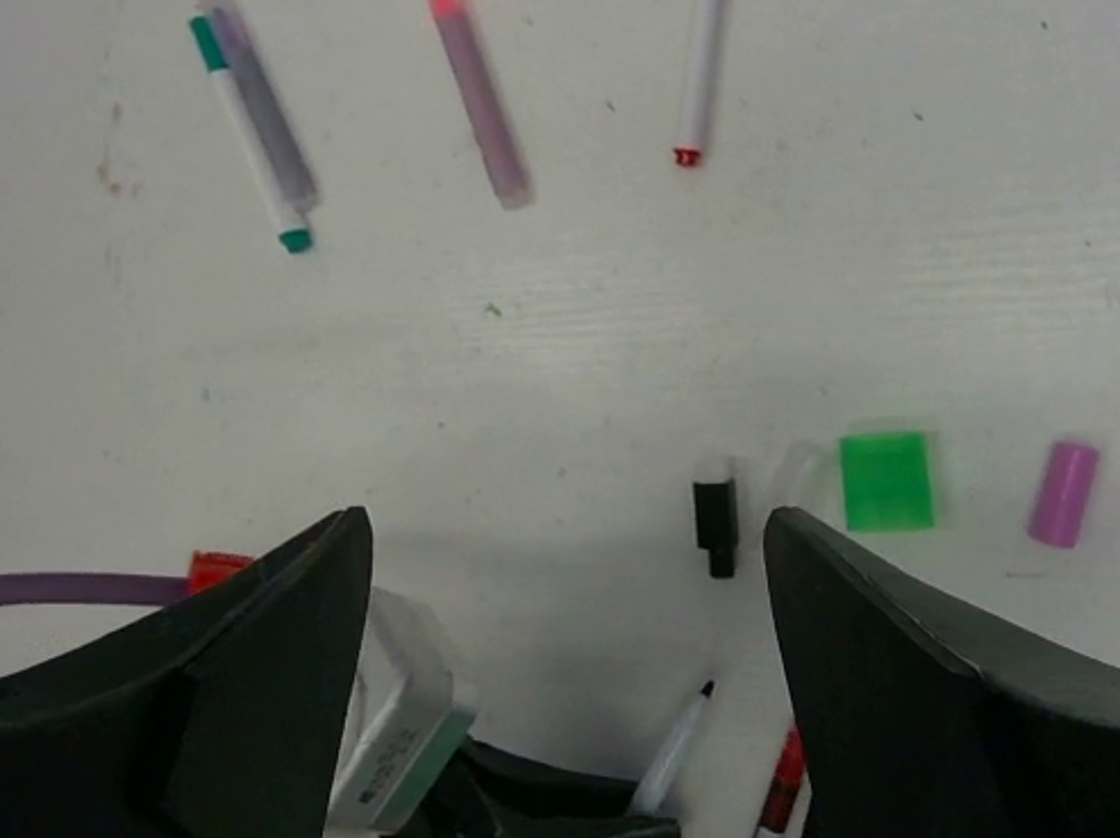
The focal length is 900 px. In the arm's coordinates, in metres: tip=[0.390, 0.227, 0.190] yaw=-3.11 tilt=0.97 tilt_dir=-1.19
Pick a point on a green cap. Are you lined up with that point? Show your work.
Green cap: at (887, 480)
Spot straight below the gripper: (800, 449)
Gap right in the image ≈ 0.030 m
Gap up in the image ≈ -0.009 m
Image right, in the arm's axes = (cos(yaw), sin(yaw)) = (cos(-3.11), sin(-3.11)) = (-1.000, -0.032)
Image up, in the arm's axes = (-sin(yaw), cos(yaw)) = (0.032, -1.000)
Move = gap right × image right + gap up × image up = 0.030 × (-1.000, -0.032) + (-0.009) × (0.032, -1.000) = (-0.030, 0.008) m
Target = tip + move = (0.390, 0.227) + (-0.030, 0.008) = (0.360, 0.235) m
Distance to move = √((-0.030)² + 0.008²) = 0.031 m
Lined up (within 0.02 m)? 0.031 ≥ 0.02, so no
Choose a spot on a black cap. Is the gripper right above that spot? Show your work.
Black cap: at (714, 521)
Spot straight below the gripper: (800, 449)
Gap right in the image ≈ -0.027 m
Gap up in the image ≈ -0.024 m
Image right, in the arm's axes = (cos(yaw), sin(yaw)) = (cos(-3.11), sin(-3.11)) = (-1.000, -0.032)
Image up, in the arm's axes = (-sin(yaw), cos(yaw)) = (0.032, -1.000)
Move = gap right × image right + gap up × image up = -0.027 × (-1.000, -0.032) + (-0.024) × (0.032, -1.000) = (0.026, 0.025) m
Target = tip + move = (0.390, 0.227) + (0.026, 0.025) = (0.416, 0.252) m
Distance to move = √(0.026² + 0.025²) = 0.036 m
Lined up (within 0.02 m)? 0.036 ≥ 0.02, so no
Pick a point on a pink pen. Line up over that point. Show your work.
Pink pen: at (471, 69)
Spot straight below the gripper: (800, 449)
Gap right in the image ≈ -0.120 m
Gap up in the image ≈ 0.145 m
Image right, in the arm's axes = (cos(yaw), sin(yaw)) = (cos(-3.11), sin(-3.11)) = (-1.000, -0.032)
Image up, in the arm's axes = (-sin(yaw), cos(yaw)) = (0.032, -1.000)
Move = gap right × image right + gap up × image up = -0.120 × (-1.000, -0.032) + 0.145 × (0.032, -1.000) = (0.125, -0.141) m
Target = tip + move = (0.390, 0.227) + (0.125, -0.141) = (0.515, 0.086) m
Distance to move = √(0.125² + (-0.141)²) = 0.188 m
Lined up already (within 0.02 m)? 0.188 ≥ 0.02, so no
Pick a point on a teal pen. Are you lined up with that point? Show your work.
Teal pen: at (253, 135)
Spot straight below the gripper: (800, 449)
Gap right in the image ≈ -0.232 m
Gap up in the image ≈ 0.133 m
Image right, in the arm's axes = (cos(yaw), sin(yaw)) = (cos(-3.11), sin(-3.11)) = (-1.000, -0.032)
Image up, in the arm's axes = (-sin(yaw), cos(yaw)) = (0.032, -1.000)
Move = gap right × image right + gap up × image up = -0.232 × (-1.000, -0.032) + 0.133 × (0.032, -1.000) = (0.236, -0.126) m
Target = tip + move = (0.390, 0.227) + (0.236, -0.126) = (0.626, 0.101) m
Distance to move = √(0.236² + (-0.126)²) = 0.268 m
Lined up (within 0.02 m)? 0.268 ≥ 0.02, so no
